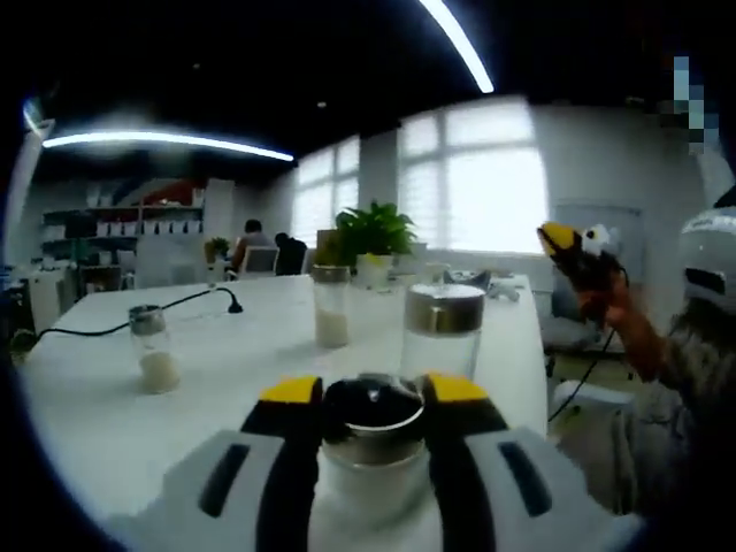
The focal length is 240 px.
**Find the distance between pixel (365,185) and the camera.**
124.6 inches

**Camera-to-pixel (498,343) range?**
14.1 inches

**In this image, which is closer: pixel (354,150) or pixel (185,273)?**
pixel (185,273)

